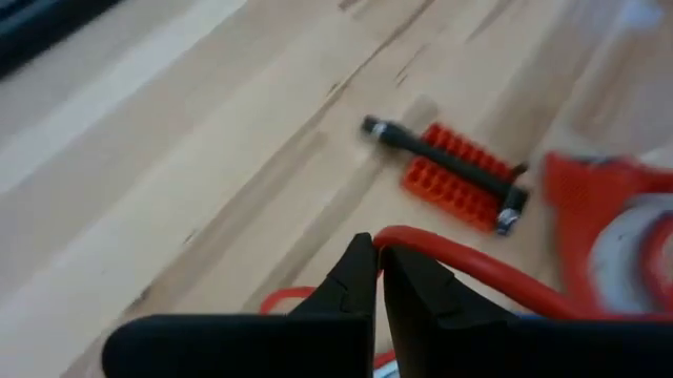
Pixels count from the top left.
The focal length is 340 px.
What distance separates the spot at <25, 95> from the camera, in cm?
18.9 centimetres
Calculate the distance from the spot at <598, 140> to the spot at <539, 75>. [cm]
6.5 centimetres
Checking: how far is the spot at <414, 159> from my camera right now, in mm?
205 millimetres
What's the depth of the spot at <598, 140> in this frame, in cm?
25.2 centimetres
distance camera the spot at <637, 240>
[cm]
20.5 centimetres
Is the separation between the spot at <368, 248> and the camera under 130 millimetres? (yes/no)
yes
